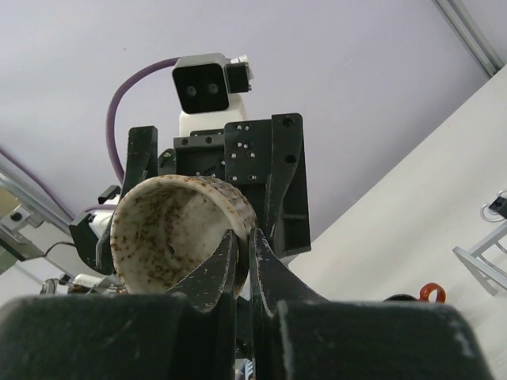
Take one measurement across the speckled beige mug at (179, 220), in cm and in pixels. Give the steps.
Actual size ≈ 7.1 cm
Edges: (113, 261), (234, 187)
Size in pixels = √((234 − 113)² + (261 − 187)²) = 142 px
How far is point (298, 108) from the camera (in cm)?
75.5
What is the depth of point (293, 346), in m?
0.032
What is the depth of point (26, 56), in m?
0.696
